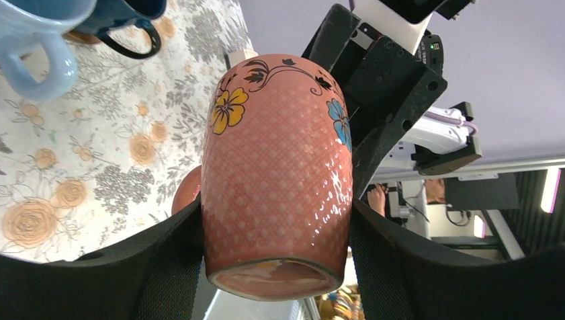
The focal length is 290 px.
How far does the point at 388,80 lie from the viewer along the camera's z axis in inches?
8.60

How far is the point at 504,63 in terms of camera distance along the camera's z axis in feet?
2.198

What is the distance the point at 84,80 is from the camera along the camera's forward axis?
0.309 metres

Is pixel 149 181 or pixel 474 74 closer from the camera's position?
pixel 149 181

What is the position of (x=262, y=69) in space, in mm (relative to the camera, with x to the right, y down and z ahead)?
(-10, -44, 141)

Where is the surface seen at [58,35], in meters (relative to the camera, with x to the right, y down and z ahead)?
(-0.158, -0.087, 0.203)

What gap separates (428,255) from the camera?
0.236 feet

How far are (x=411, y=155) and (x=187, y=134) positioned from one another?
390mm

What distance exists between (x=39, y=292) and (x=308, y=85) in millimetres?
121

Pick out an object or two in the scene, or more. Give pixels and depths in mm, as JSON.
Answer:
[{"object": "pink floral mug", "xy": [276, 181], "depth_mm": 109}]

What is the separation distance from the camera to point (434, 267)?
0.062 m

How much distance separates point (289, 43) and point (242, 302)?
650mm

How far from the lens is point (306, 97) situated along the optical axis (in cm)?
13.3

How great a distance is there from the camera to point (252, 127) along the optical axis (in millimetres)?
122

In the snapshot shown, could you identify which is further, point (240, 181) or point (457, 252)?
point (240, 181)

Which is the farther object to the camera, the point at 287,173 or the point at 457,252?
the point at 287,173

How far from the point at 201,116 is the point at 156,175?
0.153 m

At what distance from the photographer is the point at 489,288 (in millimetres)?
49
